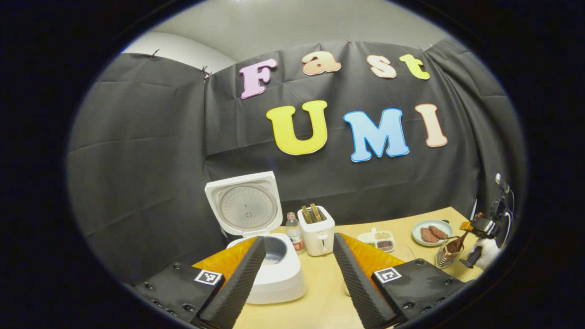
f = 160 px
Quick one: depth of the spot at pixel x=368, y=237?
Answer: It's about 0.555 m away.
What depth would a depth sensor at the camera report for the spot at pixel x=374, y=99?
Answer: It's roughly 0.746 m from the lens.
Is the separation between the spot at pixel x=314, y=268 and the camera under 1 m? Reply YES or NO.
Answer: YES.
